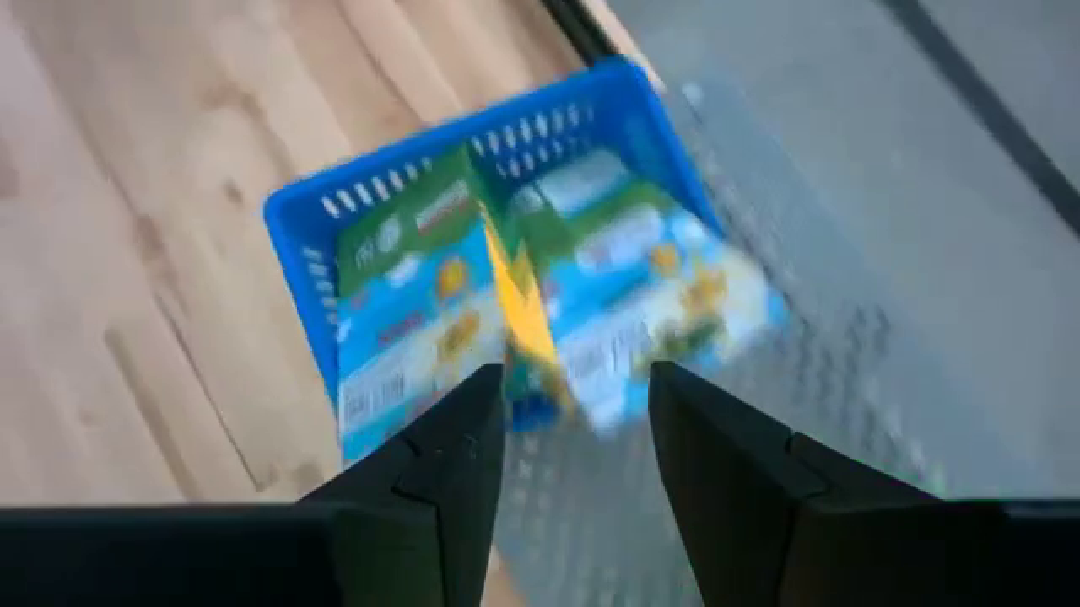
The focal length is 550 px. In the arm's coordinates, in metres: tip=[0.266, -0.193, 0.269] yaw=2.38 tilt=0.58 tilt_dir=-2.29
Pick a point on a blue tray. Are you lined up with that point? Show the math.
Blue tray: pixel (321, 253)
Going straight down, the gripper lands at: (573, 407)
Error right in the image ≈ -0.102 m
Error up in the image ≈ 0.063 m
Image right, in the arm's axes = (cos(yaw), sin(yaw)) = (cos(2.38), sin(2.38)) = (-0.724, 0.690)
Image up, in the arm's axes = (-sin(yaw), cos(yaw)) = (-0.690, -0.724)
Move = error right * image right + error up * image up = -0.102 * (-0.724, 0.690) + 0.063 * (-0.690, -0.724) = (0.030, -0.116) m
Target = tip + move = (0.266, -0.193) + (0.030, -0.116) = (0.296, -0.309) m
Distance to move = sqrt(0.030^2 + (-0.116)^2) = 0.120 m
Lined up (within 0.02 m)? 0.120 >= 0.02, so no
